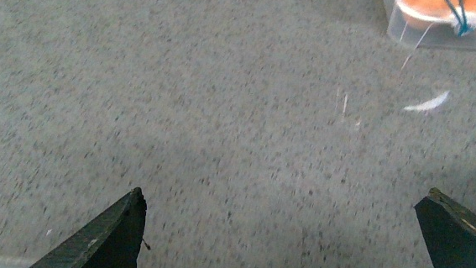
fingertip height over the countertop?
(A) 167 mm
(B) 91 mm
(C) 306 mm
B
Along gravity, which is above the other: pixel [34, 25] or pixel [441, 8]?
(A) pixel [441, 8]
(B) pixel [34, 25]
A
